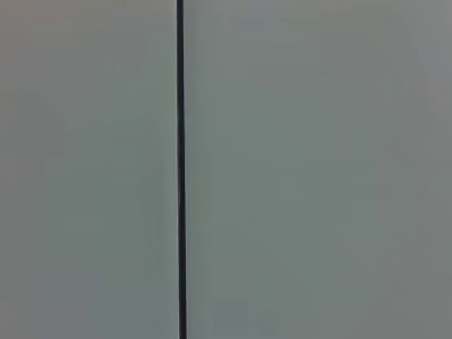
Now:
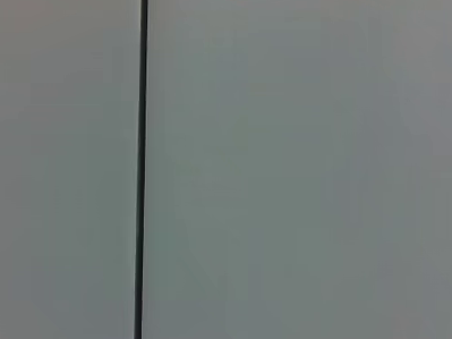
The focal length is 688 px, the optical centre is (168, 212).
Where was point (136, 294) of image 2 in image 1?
[180, 280]
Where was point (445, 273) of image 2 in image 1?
out of view
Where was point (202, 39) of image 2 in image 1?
[237, 32]
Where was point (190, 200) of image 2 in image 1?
[230, 188]
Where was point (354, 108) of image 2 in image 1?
[387, 94]
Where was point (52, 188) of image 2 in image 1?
[97, 181]
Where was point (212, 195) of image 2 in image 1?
[250, 183]
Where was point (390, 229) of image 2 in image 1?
[426, 212]
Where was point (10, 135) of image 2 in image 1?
[56, 131]
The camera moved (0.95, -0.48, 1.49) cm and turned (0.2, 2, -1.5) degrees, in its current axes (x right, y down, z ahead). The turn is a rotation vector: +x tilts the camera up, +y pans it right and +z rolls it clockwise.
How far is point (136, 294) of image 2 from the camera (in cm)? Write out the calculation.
In image 1: (180, 280)
Lens distortion: small
With the camera's turn undone = (180, 280) rotated by (-0.2, -2, 1.5) degrees = (154, 282)
Shift in x = 154 - 136 = 18 px
Pixels from centre = 154 - 168 = -14 px
Depth = (focal length * move right - pixels from centre * move ahead) / shift = (688 * 0.95 - (-14) * 1.49) / 18 = (653.6 - (-20.86)) / 18 = 674.46 / 18 = 37.5 cm
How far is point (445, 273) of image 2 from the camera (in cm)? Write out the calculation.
In image 1: out of view, so can't triangulate
Depth by eye ≈ 37.5 cm
